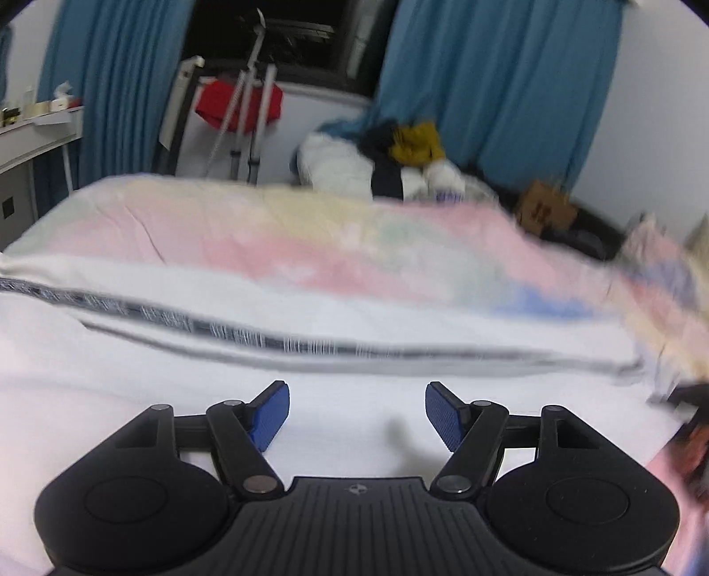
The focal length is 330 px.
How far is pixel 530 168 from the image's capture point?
1.554m

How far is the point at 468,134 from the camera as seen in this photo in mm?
1468

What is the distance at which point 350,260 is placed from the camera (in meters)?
0.486

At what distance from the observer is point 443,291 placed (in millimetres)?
478

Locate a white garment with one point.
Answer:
(177, 377)

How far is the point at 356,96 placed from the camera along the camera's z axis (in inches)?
56.21

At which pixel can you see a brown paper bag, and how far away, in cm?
(545, 208), 148.0 cm

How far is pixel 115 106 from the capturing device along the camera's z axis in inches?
45.97

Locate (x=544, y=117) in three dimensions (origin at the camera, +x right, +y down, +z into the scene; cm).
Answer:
(104.2, -106.0, 137.5)

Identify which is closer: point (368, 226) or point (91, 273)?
point (91, 273)

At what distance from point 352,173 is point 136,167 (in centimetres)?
121.1

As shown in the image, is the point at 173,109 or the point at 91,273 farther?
the point at 173,109

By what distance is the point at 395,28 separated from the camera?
1096 millimetres

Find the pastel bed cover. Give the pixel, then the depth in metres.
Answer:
(310, 239), 0.500 metres

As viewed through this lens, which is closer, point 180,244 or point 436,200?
point 180,244

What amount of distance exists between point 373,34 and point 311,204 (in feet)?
5.023

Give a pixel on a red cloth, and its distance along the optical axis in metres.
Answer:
(239, 102), 1.206 metres

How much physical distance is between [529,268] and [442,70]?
4.226 feet

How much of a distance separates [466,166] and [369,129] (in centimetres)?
47.1

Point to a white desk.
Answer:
[31,133]

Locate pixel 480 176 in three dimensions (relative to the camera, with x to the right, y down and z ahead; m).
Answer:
(0.567, -0.605, 1.344)

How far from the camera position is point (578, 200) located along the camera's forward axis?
1597mm
